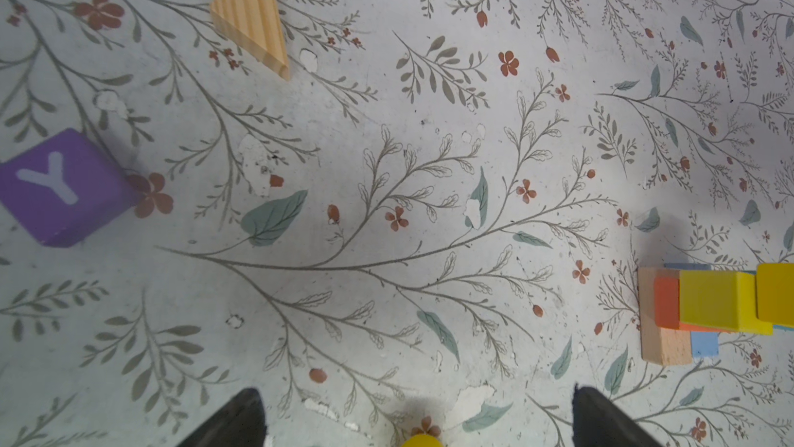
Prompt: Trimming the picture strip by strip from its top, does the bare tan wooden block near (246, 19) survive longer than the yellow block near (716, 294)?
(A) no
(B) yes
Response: A

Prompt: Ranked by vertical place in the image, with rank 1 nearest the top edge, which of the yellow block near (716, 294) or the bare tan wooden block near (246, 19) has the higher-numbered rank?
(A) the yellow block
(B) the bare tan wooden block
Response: A

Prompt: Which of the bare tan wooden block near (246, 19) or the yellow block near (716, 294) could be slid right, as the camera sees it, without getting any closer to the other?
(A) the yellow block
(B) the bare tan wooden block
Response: A

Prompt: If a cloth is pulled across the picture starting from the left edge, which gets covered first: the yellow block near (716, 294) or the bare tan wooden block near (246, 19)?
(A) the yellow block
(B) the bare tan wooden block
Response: B

